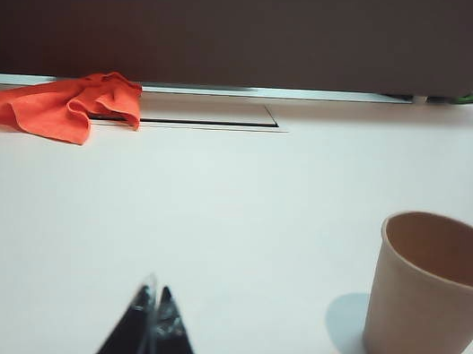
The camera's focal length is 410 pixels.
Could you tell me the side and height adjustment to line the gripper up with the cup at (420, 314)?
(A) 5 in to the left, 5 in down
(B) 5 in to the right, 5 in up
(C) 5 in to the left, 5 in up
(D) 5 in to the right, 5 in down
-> D
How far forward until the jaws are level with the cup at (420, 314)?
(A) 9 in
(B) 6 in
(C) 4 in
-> C
